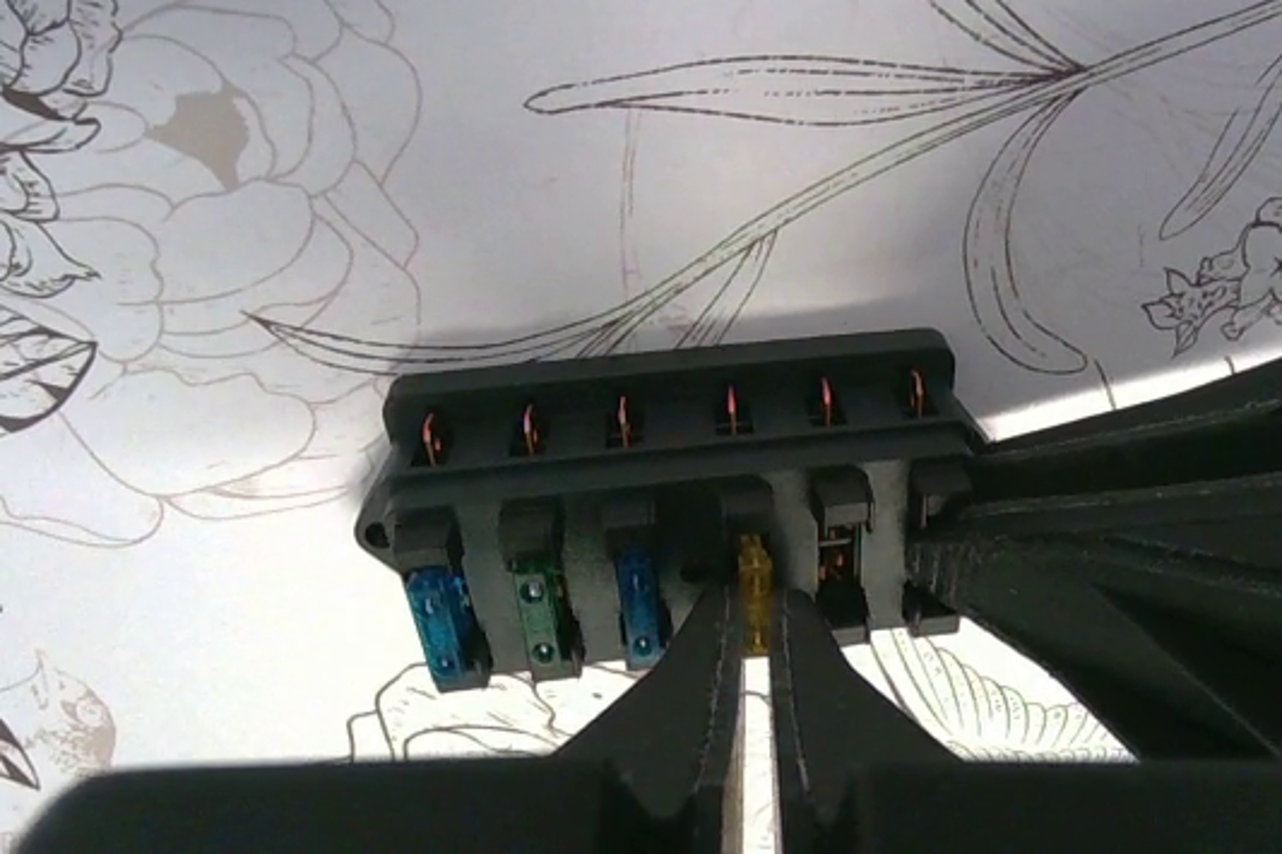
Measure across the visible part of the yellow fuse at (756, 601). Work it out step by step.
Real size ≈ 1.8 cm
Endpoints: (756, 535), (756, 653)
Size in pixels = 653 − 535 = 118 px
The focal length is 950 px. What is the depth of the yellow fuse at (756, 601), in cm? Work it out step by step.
Distance = focal length × real size / size in pixels = 950 × 1.8 / 118 = 14.5 cm
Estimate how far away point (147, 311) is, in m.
0.145
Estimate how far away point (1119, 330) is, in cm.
16.8
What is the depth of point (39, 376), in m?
0.148
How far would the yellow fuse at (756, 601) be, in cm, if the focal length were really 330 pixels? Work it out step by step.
Distance = focal length × real size / size in pixels = 330 × 1.8 / 118 = 5.0 cm
